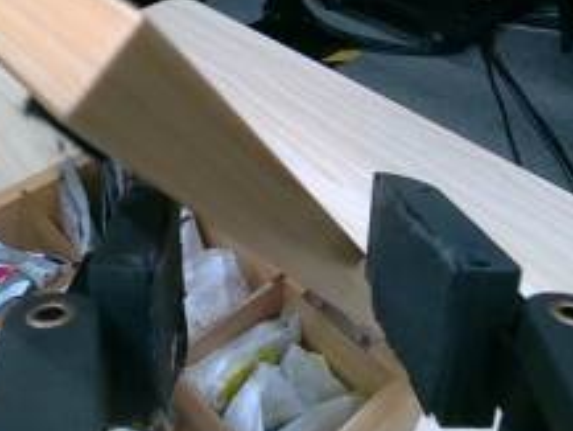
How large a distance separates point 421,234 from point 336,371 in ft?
0.689

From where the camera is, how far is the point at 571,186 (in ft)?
4.588

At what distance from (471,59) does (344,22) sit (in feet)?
1.330

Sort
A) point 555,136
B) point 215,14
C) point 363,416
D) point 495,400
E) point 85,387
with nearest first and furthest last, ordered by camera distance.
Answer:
point 85,387
point 495,400
point 363,416
point 215,14
point 555,136

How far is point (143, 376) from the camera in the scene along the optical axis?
0.226ft

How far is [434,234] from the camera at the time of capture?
0.080 m

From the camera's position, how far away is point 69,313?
63 mm

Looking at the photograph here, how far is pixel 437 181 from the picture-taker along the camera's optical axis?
44.6 centimetres

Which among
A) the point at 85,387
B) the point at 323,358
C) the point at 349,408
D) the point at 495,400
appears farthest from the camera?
the point at 323,358

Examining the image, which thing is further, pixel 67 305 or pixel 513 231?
pixel 513 231

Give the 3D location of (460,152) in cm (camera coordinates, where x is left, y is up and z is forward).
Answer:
(-13.7, 5.1, 47.2)

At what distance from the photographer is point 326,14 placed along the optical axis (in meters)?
1.872

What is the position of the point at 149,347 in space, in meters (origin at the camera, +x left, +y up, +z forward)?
(0.016, -0.016, 0.068)

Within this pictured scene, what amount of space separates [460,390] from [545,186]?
0.410 meters

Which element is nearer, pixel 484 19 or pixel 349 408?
pixel 349 408

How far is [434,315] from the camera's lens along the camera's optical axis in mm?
78

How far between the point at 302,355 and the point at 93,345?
22.3 cm

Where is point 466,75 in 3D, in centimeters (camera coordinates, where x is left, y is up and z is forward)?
(-51.9, 41.1, 171.5)

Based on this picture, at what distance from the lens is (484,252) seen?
2.97 inches

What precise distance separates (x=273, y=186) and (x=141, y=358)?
0.027m

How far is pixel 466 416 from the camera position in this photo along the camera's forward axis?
0.263ft

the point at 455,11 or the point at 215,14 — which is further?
the point at 455,11

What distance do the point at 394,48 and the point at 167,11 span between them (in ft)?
4.139
